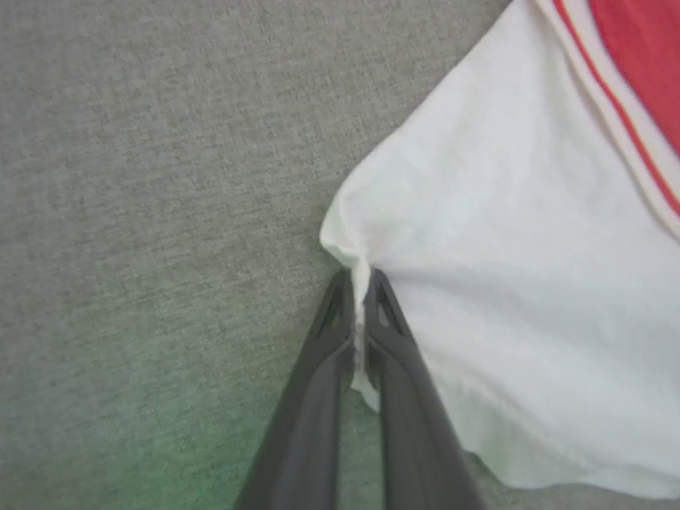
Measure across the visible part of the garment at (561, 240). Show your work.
True span ≈ 13.6 cm
Edges: (487, 33), (654, 497)
Span in the image = √((654 - 487)² + (497 - 33)²) = 493 px
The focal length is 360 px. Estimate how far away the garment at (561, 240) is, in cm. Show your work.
Distance from the camera = focal length × true span / span in the image = 360 × 13.6 / 493 = 9.9 cm
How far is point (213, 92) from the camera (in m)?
0.096
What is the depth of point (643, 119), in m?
0.103
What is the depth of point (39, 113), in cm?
9.3
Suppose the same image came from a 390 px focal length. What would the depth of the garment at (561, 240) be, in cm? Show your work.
Distance from the camera = focal length × true span / span in the image = 390 × 13.6 / 493 = 10.8 cm
